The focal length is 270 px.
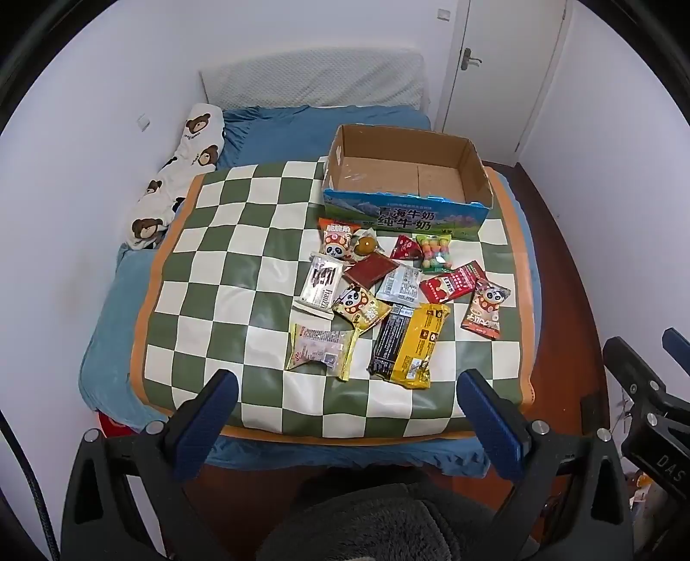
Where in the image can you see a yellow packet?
[421, 345]

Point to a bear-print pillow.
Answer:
[181,172]

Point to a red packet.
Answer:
(453,282)

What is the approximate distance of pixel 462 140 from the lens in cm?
42.0

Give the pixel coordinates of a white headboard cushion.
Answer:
(315, 82)

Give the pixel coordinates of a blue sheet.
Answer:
(276, 129)

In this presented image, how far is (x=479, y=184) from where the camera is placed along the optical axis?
40.8 centimetres

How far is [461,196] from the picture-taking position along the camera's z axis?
465 millimetres

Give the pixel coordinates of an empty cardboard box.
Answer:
(403, 172)
